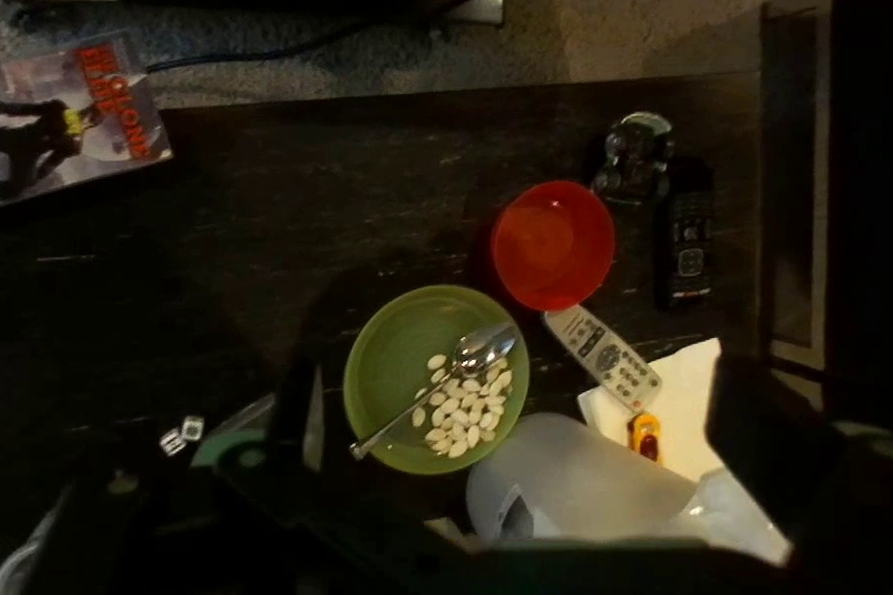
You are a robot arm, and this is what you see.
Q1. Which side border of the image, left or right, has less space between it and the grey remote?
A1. right

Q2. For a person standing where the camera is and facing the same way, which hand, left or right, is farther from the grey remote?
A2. left

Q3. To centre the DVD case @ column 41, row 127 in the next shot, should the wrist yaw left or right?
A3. left

